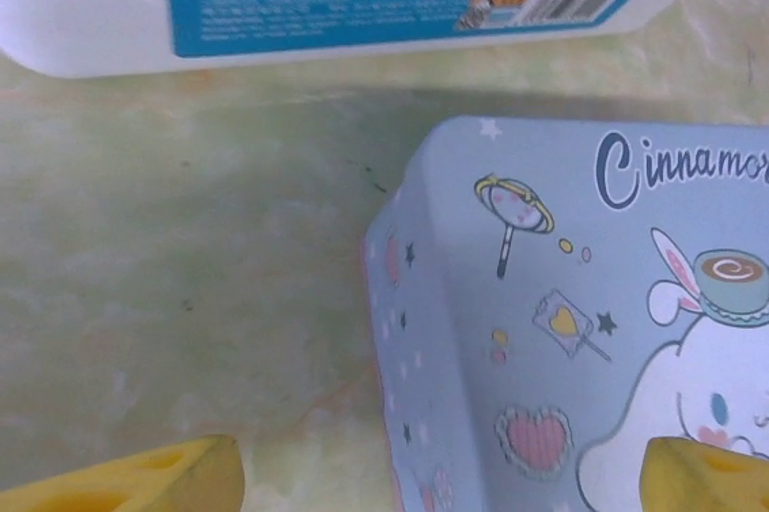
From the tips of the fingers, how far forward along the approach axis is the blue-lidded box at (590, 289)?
1.8 inches
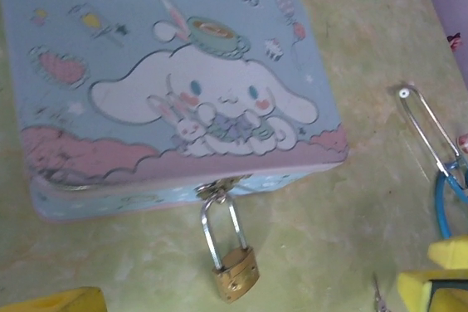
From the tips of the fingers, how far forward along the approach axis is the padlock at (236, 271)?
3.1 inches
